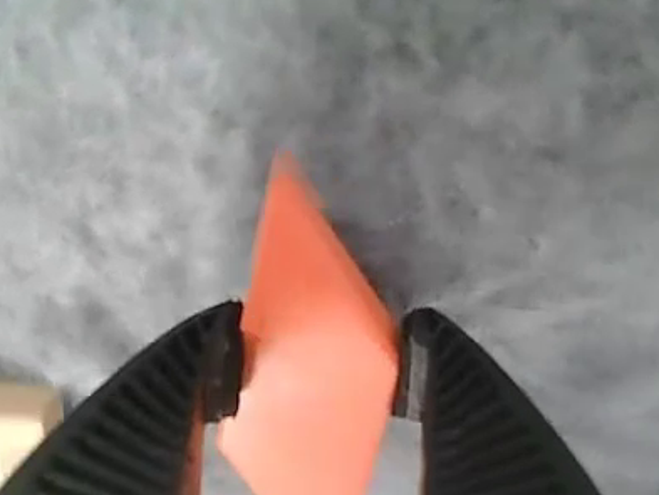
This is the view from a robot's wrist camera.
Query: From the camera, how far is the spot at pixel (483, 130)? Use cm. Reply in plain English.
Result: Close to 11.4 centimeters.
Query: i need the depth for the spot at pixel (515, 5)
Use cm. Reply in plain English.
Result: I'd estimate 10.4 centimeters.
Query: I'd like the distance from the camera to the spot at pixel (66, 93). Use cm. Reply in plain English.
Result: 11.5 centimeters or so.
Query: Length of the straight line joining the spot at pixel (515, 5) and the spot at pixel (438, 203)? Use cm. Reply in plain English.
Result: Around 3.3 centimeters.
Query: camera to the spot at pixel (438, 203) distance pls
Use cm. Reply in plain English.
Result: 12.0 centimeters.
